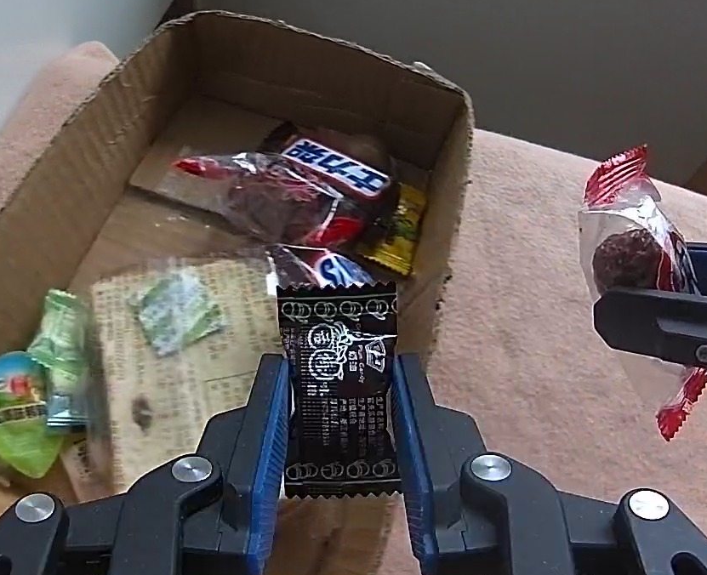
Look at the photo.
Query: I need to know if pixel 498,366 is closer than 20 inches to the camera. Reply YES or NO.
Result: YES
Query: What's the range from the camera to pixel 32,352? Tell me briefly.
Result: Around 7.0 inches.
Query: Looking at this photo, what's the depth of pixel 675,0? Tell me briefly.
Result: About 22.4 inches from the camera.
Query: What's the camera's distance to pixel 31,478? Answer in a sentence.
Result: Its depth is about 6.9 inches.
Query: How much distance separates the camera from pixel 705,467? Tell me briefly.
Result: Around 9.6 inches.
Query: What's the depth to pixel 366,202? Tell me briefly.
Result: Depth: 9.6 inches.
Query: depth from camera for pixel 470,274
Answer in a sentence.
Result: It's roughly 10.7 inches from the lens.
